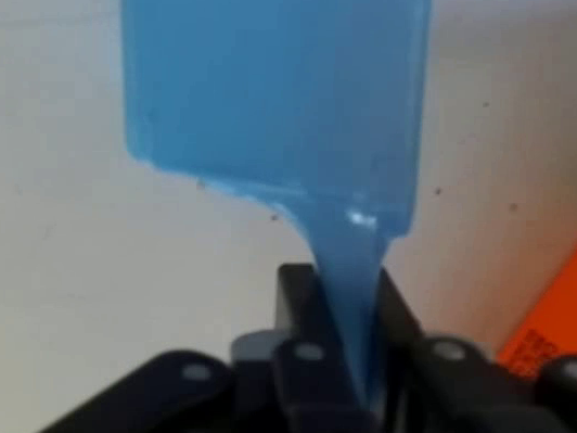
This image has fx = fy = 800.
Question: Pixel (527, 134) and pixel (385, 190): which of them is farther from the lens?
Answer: pixel (527, 134)

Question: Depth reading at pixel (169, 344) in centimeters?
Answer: 21 cm

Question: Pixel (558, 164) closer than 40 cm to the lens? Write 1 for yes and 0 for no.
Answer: 1

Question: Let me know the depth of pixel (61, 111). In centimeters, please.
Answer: 17 cm

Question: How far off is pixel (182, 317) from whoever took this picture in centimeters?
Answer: 21 cm

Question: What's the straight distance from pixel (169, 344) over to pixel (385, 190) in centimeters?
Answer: 9 cm

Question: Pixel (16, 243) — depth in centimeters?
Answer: 18 cm

